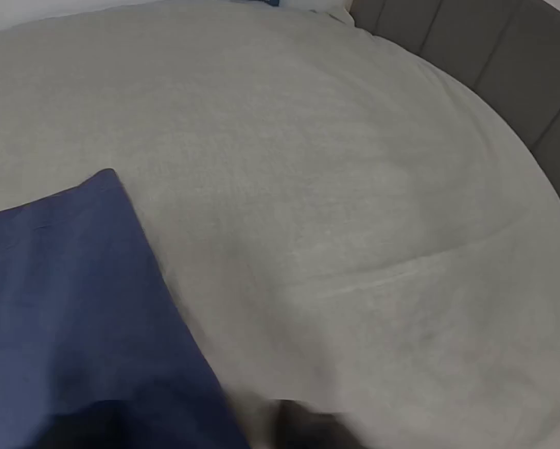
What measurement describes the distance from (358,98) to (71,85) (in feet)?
0.954

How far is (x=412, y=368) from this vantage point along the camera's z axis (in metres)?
0.133

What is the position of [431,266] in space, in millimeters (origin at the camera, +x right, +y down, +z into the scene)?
(100, 23, 178)

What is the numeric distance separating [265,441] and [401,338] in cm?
8.6

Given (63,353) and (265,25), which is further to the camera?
(265,25)

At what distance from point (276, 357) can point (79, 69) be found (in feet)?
1.109

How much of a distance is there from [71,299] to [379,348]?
151 millimetres

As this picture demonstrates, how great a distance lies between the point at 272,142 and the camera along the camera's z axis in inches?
8.24

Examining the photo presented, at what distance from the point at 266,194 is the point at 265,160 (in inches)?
1.25

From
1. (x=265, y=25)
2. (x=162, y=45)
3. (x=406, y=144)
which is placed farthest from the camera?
(x=265, y=25)

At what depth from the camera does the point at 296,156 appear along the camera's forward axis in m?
0.205

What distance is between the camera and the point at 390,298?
0.154 meters

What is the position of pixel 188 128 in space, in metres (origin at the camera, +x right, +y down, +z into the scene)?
(-0.062, -0.071, 0.199)

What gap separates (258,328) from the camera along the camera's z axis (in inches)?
4.86

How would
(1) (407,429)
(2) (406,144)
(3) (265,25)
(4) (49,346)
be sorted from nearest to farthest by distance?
(4) (49,346) → (1) (407,429) → (2) (406,144) → (3) (265,25)

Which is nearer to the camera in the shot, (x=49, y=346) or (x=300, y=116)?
(x=49, y=346)

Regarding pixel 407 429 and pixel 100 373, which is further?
pixel 407 429

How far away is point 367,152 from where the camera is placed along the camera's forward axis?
0.768 feet

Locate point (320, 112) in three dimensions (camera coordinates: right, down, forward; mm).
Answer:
(40, -101, 256)

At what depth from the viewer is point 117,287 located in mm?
114

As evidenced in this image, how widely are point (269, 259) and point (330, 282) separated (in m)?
0.034

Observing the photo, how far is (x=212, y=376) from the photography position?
0.344ft

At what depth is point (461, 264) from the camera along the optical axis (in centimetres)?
18.9
